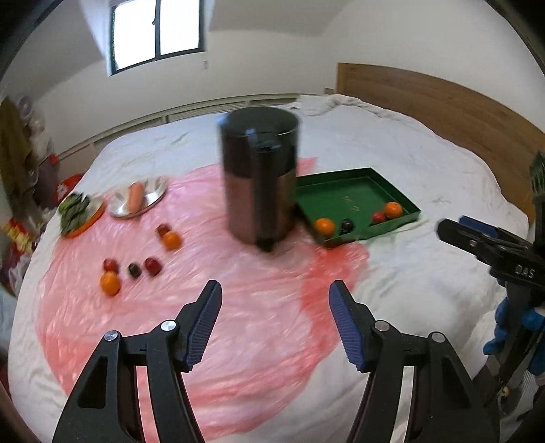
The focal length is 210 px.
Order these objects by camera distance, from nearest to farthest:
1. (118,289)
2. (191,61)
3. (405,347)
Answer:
(405,347)
(118,289)
(191,61)

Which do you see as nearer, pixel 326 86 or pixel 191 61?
pixel 191 61

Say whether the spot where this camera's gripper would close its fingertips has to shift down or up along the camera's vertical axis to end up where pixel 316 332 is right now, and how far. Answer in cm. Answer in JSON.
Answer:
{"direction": "down", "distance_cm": 9.2}

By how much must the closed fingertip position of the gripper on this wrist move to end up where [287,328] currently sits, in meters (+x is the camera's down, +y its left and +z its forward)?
(0.088, -0.018, 0.112)

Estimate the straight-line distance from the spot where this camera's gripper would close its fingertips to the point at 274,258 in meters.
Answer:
0.221

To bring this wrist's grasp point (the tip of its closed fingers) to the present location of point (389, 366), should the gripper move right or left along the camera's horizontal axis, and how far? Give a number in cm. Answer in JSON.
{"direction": "right", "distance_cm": 3.8}

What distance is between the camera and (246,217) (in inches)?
14.11

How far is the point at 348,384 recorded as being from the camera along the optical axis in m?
0.182

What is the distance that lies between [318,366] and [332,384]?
0.095 ft

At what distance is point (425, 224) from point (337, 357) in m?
0.394

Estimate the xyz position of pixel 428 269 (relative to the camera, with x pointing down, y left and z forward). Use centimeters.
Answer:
(7.4, -28.9, 30.6)

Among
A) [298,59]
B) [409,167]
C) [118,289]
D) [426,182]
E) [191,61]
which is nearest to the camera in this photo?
[118,289]

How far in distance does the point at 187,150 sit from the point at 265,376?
0.808 meters

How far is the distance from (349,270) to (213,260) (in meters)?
0.228

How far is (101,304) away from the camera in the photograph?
25.5cm

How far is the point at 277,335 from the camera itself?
0.235m

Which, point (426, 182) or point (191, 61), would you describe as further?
point (191, 61)

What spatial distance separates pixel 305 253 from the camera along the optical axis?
1.158ft

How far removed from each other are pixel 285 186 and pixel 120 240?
0.373 meters

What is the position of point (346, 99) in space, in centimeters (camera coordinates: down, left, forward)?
(-85.8, -48.2, 112.0)

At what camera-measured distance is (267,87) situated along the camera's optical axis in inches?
67.14

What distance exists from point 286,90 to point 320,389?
2266 mm

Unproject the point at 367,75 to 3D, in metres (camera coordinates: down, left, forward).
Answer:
(-1.190, -0.725, 1.163)

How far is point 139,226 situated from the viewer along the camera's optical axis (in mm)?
411

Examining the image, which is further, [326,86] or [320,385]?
[326,86]

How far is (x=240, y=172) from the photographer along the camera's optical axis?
0.296m

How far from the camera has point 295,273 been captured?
0.322 metres
